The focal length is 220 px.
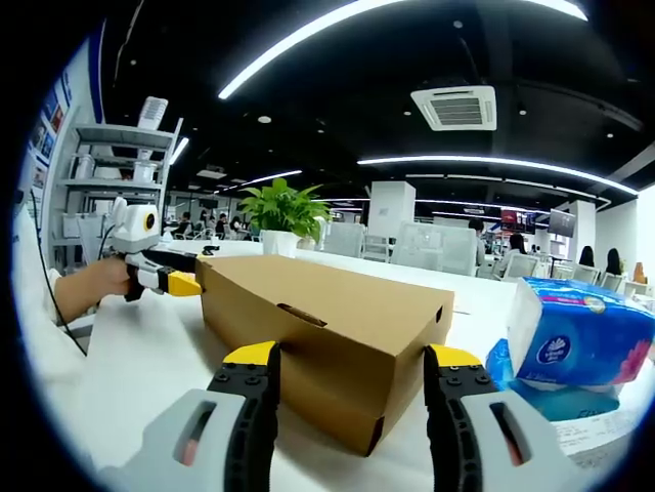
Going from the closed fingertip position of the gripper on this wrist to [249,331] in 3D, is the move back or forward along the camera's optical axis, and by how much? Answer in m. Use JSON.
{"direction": "forward", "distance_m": 0.026}

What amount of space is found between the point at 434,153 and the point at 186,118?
14.924ft

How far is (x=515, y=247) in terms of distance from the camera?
213.2 centimetres

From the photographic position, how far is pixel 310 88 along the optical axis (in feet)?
7.124

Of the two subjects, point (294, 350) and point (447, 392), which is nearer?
point (447, 392)

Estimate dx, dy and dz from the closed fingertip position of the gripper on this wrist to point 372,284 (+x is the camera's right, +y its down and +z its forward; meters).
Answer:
(0.013, -0.024, 0.062)

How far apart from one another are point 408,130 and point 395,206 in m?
2.739

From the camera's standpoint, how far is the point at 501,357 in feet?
0.429

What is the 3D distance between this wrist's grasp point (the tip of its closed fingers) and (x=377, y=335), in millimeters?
36

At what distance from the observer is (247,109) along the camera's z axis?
255.3 centimetres

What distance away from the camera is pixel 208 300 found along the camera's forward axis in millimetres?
222

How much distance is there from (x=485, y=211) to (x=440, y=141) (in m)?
2.796

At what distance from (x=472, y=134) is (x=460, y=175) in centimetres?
192.6

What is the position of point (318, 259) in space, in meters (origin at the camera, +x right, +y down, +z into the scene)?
(-0.124, 0.050, 1.033)

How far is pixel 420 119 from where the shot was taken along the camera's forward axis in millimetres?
2570

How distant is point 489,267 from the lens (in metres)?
2.472

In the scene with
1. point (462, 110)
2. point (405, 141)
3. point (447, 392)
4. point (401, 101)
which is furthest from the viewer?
point (405, 141)

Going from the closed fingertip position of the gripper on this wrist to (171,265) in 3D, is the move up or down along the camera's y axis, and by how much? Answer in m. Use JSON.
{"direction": "up", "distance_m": 0.030}

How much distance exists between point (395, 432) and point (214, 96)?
361.1 centimetres

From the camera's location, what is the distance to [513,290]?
0.634 metres

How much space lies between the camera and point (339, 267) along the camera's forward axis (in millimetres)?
881

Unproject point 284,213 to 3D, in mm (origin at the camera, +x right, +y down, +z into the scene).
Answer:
(-226, -133, 777)

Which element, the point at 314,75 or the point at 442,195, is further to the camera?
the point at 442,195

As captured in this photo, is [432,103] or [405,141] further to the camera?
[405,141]

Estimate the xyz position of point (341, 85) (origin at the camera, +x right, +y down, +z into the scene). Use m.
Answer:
(-0.042, -2.016, 2.096)

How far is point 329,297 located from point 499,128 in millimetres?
3526

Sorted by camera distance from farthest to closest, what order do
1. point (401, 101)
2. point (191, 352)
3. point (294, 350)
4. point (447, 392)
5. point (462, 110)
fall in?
point (401, 101), point (462, 110), point (191, 352), point (294, 350), point (447, 392)
